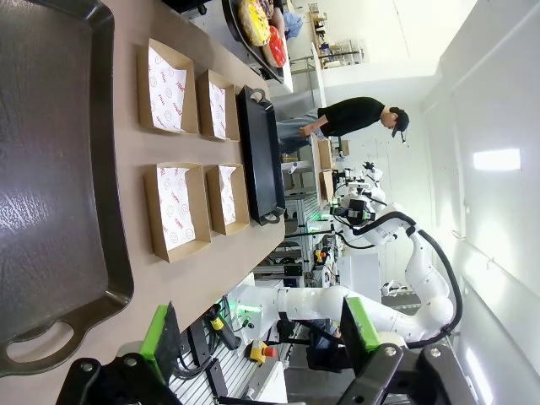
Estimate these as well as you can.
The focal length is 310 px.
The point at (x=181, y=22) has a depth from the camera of 52.5 centimetres.
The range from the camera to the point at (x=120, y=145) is 37.3 centimetres.
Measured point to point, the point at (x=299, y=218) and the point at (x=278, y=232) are 153.1 centimetres apart.
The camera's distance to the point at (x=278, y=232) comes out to 103.3 centimetres.
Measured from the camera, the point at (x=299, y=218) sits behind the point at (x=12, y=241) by 233.7 centimetres.
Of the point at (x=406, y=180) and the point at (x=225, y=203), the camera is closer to the point at (x=225, y=203).
